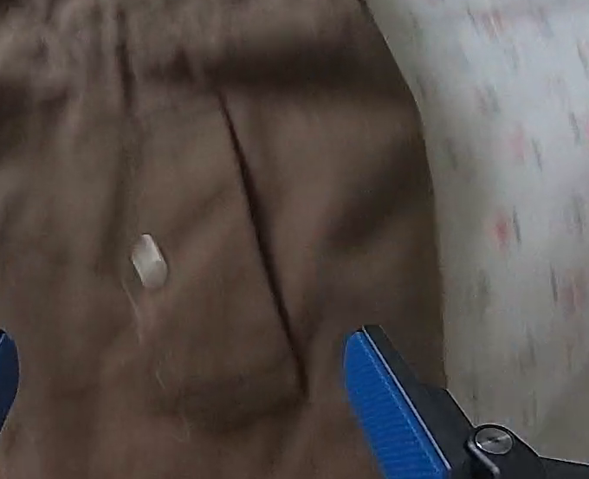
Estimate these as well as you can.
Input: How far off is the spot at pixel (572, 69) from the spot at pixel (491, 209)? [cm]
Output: About 9.5 cm apart.
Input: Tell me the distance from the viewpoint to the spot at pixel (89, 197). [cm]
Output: Maybe 24.5 cm.
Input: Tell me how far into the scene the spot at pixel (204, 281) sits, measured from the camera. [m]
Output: 0.215 m from the camera.
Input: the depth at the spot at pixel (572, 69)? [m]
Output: It's about 0.245 m away.
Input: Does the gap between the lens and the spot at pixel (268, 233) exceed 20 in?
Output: No
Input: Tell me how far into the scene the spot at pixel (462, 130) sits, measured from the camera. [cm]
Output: Its depth is about 24.6 cm.
